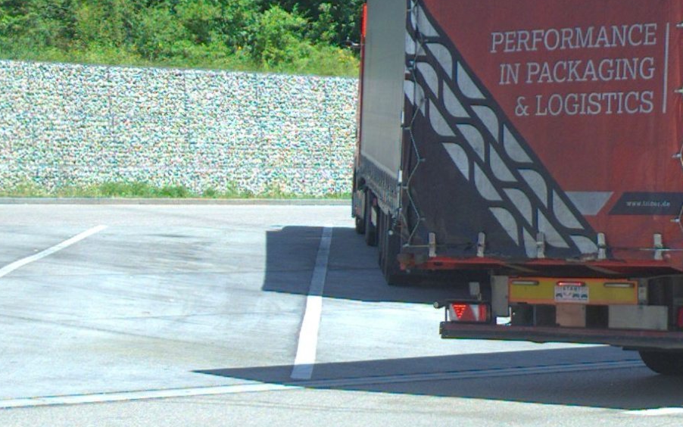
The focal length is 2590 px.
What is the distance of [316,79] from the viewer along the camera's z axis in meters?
55.4

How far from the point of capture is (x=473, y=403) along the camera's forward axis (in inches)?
676

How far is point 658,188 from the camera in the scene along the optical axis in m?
16.3

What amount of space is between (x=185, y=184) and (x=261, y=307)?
26.5 m

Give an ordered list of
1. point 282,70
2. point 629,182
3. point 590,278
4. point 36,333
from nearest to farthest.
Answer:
1. point 629,182
2. point 590,278
3. point 36,333
4. point 282,70

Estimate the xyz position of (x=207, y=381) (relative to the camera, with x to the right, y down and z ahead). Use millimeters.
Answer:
(-965, 1207, 18702)

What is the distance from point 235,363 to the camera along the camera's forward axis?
65.4 feet

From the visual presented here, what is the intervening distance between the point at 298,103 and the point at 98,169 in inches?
232

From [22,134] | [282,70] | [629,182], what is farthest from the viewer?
[282,70]

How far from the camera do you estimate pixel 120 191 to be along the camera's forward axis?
49679mm

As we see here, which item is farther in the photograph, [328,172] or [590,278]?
[328,172]

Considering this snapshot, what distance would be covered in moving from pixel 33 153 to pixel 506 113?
33.6m

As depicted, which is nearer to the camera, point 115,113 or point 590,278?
point 590,278

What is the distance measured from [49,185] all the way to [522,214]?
110 ft

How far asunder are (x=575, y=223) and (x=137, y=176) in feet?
115

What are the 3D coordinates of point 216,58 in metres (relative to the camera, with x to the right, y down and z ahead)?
(-2.66, -3.28, 55.40)

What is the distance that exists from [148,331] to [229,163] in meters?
31.2

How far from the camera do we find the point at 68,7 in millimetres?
55148

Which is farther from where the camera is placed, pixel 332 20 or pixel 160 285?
pixel 332 20

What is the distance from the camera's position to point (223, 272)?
30.0 m

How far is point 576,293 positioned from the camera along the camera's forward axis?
17.1 metres

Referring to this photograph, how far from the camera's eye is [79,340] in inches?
836

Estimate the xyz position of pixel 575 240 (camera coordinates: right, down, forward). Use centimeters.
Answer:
(151, 17, 1670)
